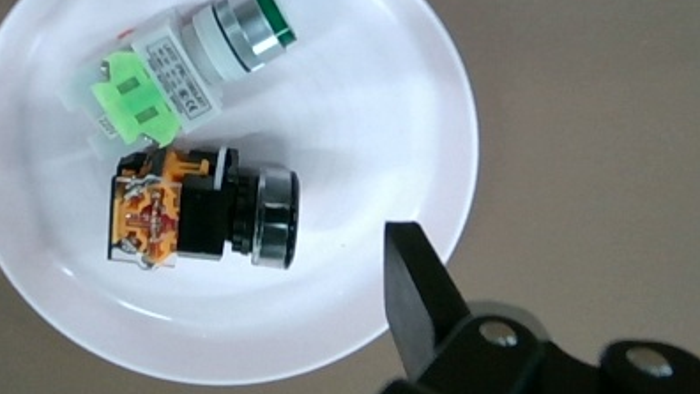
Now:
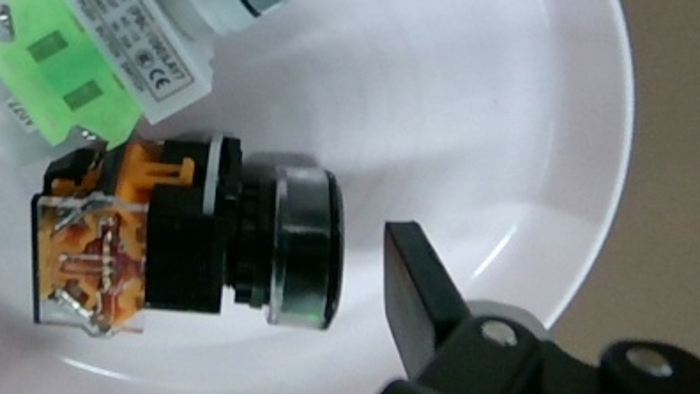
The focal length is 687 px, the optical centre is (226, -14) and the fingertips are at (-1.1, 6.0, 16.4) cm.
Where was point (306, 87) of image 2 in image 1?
[279, 113]
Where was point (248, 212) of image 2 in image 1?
[241, 193]
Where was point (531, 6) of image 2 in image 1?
[418, 72]
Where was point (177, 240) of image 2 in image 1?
[198, 205]
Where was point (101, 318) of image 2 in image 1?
[148, 258]
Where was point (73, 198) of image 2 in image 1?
[136, 178]
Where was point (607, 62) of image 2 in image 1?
[462, 111]
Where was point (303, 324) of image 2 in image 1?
[273, 265]
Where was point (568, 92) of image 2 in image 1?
[442, 126]
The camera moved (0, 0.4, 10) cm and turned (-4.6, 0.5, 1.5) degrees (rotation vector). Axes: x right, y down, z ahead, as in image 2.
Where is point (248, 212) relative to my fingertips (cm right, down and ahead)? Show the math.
Same point in image 1: (241, 193)
Lens distortion: small
Without the rotation = (241, 193) rotated by (4.6, -0.5, -1.5) degrees = (239, 134)
Disparity in y = 134 − 212 = -78 px
Pixels from centre = 134 − (-14) = 148 px
Depth = (focal length × move down − pixels from centre × move ahead) / disparity = (687 × 0.4 − 148 × 10) / (-78) = (274.8 − 1480) / (-78) = -1205.2 / (-78) = 15.5 cm
Right of the camera = (x − centre x) × depth / focal length = (248 − 226) × 15.5 / 687 = 0.5 cm
Down from the camera = (y − centre y) × depth / focal length = (212 − (-14)) × 15.5 / 687 = 5.1 cm
Offset = (right, down, depth) − fingertips = (0.5, 5.1, 15.5) − (-1.1, 6.0, 16.4) = (1.6, -0.9, -0.9) cm
Would closing now pinch that exact spot? yes
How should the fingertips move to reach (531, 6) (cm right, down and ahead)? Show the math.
Same point in image 1: (418, 72)
Lens distortion: small
Without the rotation = (418, 72) rotated by (4.6, -0.5, -1.5) degrees = (412, 11)
Disparity in x = 412 − 531 = -119 px
Pixels from centre = 412 − 226 = 186 px
Depth = (focal length × move right − pixels from centre × move ahead) / disparity = (687 × 0 − 186 × 10) / (-119) = (0 − 1860) / (-119) = -1860 / (-119) = 15.6 cm
Right of the camera = (x − centre x) × depth / focal length = (531 − 226) × 15.6 / 687 = 6.9 cm
Down from the camera = (y − centre y) × depth / focal length = (6 − (-14)) × 15.6 / 687 = 0.5 cm
Offset = (right, down, depth) − fingertips = (6.9, 0.5, 15.6) − (-1.1, 6.0, 16.4) = (8.0, -5.5, -0.8) cm
Would closing now pinch that exact spot? no
